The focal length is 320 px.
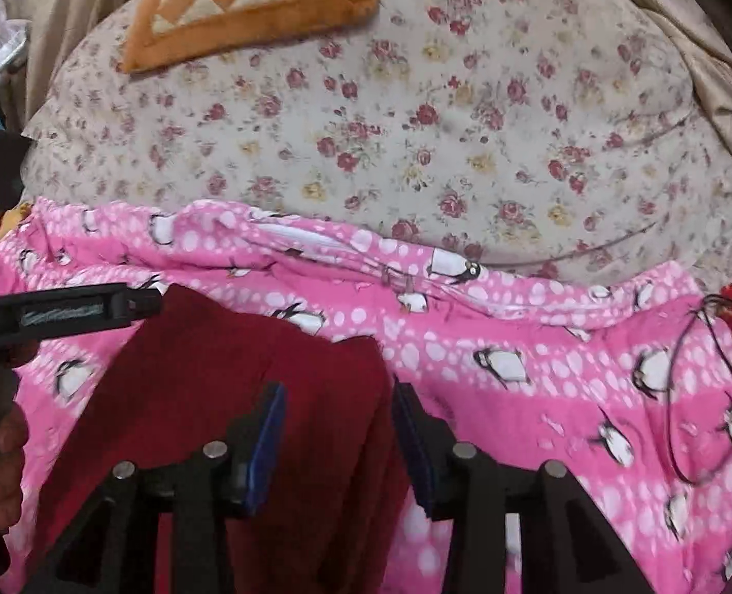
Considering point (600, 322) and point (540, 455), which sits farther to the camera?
point (600, 322)

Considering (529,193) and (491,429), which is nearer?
(491,429)

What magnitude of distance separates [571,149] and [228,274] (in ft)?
1.36

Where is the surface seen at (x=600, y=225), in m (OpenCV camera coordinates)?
(0.259, -0.080, 0.270)

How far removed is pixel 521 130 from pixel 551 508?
1.151ft

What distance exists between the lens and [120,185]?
13.58 inches

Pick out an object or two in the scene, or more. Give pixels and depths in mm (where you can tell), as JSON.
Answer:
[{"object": "pink blanket", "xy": [556, 378], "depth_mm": 230}, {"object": "red garment", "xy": [226, 368]}, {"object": "orange checkered cushion", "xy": [246, 3]}, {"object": "thin black cord", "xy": [670, 403]}, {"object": "floral cream bedcover", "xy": [453, 127], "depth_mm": 292}]

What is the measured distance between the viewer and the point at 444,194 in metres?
0.29

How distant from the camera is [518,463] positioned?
0.557ft

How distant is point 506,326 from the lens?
286 mm

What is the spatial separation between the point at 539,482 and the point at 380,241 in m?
0.24

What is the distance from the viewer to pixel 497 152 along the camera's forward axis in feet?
0.95

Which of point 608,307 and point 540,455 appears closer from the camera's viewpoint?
point 540,455

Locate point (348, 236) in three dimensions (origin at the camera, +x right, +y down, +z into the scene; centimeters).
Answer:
(-1.6, -5.6, 28.4)

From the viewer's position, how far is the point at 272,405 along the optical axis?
0.322 feet

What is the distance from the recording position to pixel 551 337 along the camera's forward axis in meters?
0.27

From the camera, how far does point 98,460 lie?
115mm

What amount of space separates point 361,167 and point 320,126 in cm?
7.2
